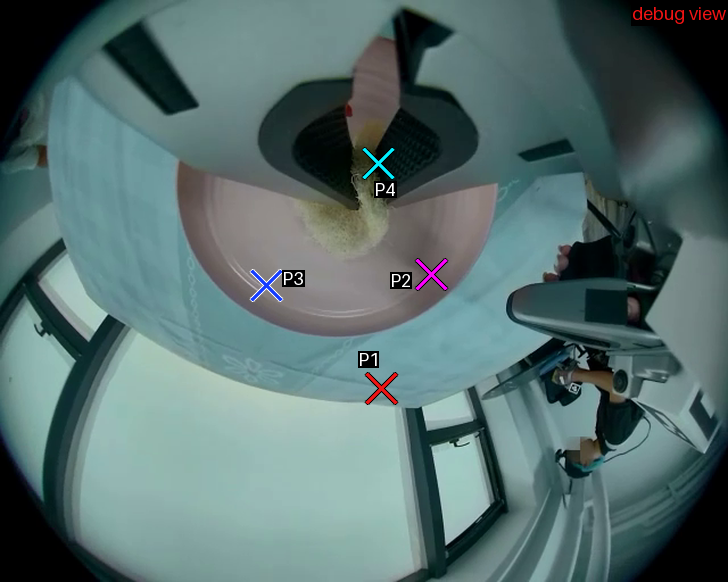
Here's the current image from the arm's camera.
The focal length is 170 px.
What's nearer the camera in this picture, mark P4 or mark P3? Mark P4
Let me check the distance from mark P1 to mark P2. 39.3 cm
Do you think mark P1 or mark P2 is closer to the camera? Mark P2
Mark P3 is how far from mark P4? 16.0 cm
